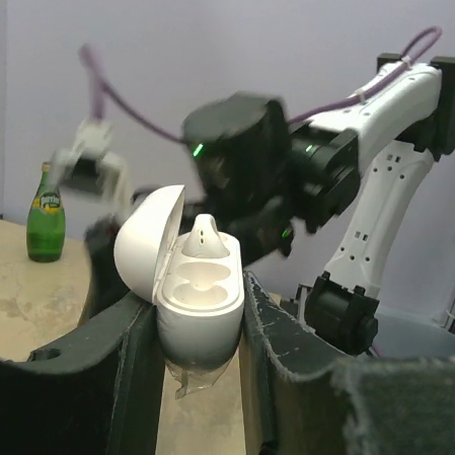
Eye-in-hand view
[request] how far the case lid at pixel [148, 236] from the charging case at pixel [188, 273]
(Unit: cm)
[reply] 1.7
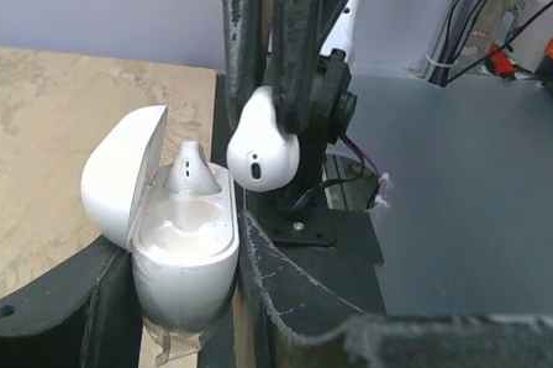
[request] how far the case lid at pixel [122, 166] from the white charging case at pixel [172, 213]
(Unit: cm)
[reply] 1.6
